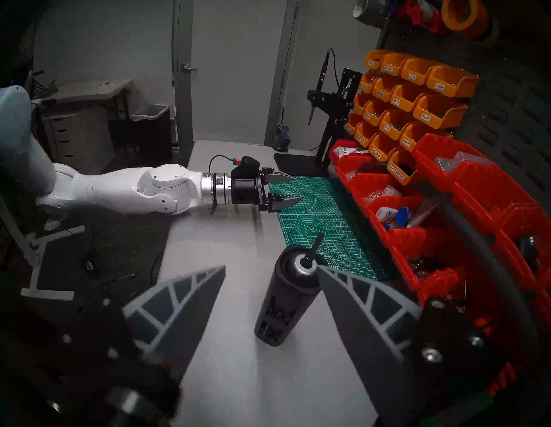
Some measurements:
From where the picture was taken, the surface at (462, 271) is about 32.4 cm away.
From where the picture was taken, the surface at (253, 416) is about 25.3 cm away.
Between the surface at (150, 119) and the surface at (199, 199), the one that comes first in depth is the surface at (199, 199).
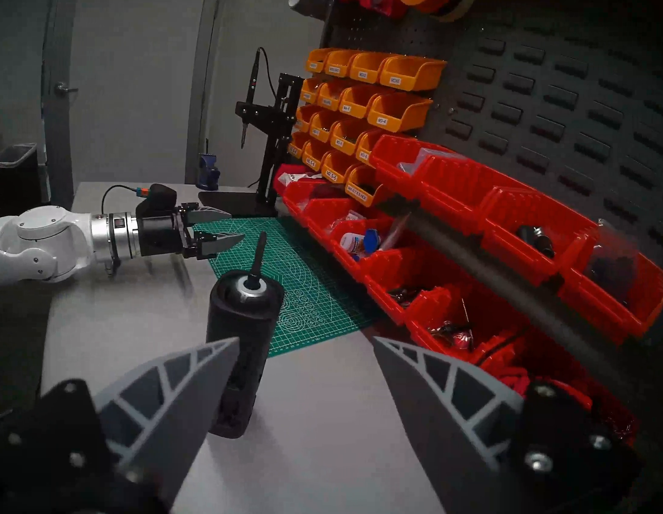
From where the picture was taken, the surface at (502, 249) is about 33.6 cm away.
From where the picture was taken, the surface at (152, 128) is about 194.0 cm away.
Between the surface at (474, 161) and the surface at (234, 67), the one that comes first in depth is the surface at (474, 161).
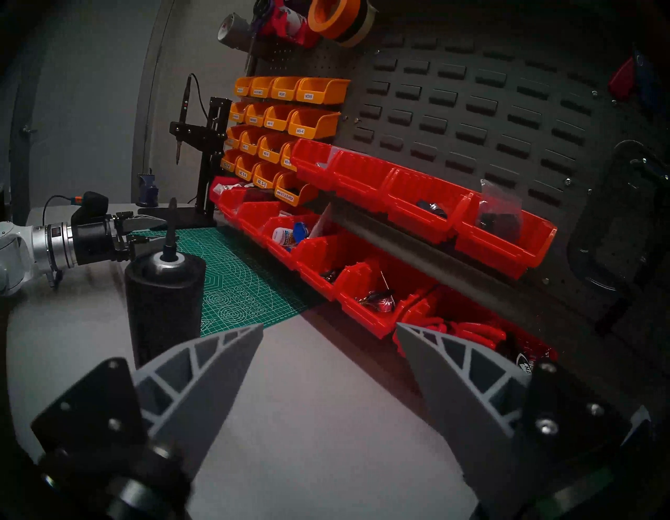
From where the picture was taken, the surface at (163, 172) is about 172.1 cm away.
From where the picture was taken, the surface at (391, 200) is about 34.5 cm away.
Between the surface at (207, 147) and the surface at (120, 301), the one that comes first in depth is the surface at (120, 301).
